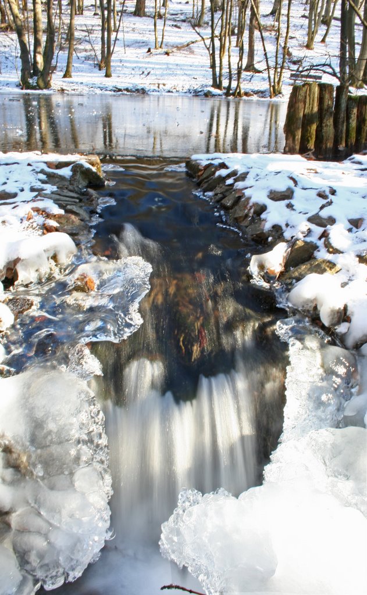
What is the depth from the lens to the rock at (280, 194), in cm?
479.7
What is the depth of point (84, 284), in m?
3.645
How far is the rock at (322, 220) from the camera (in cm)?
418.4
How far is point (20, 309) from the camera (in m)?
3.322
